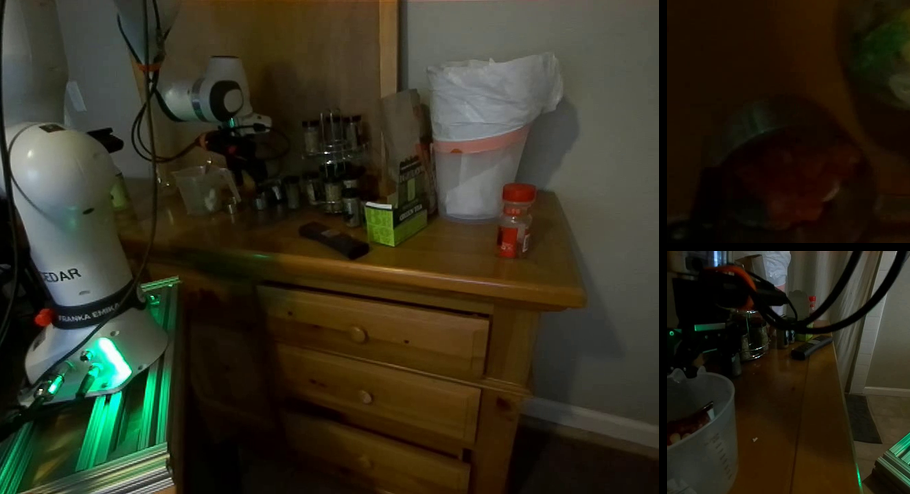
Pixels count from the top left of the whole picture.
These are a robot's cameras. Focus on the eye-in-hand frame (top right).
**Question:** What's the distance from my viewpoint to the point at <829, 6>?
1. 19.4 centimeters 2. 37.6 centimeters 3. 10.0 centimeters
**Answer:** 1. 19.4 centimeters

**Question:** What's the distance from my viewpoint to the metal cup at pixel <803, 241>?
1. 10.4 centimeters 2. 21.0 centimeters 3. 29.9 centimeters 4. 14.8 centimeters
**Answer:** 2. 21.0 centimeters

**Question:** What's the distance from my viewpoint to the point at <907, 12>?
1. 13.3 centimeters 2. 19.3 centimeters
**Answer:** 2. 19.3 centimeters

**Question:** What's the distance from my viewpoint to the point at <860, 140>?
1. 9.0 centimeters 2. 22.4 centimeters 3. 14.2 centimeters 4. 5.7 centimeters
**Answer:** 2. 22.4 centimeters

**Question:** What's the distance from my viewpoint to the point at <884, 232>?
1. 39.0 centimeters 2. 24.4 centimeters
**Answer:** 2. 24.4 centimeters

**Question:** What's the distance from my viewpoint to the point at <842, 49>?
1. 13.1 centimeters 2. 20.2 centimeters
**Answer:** 2. 20.2 centimeters

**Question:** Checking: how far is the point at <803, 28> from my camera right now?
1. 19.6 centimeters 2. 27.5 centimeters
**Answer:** 1. 19.6 centimeters

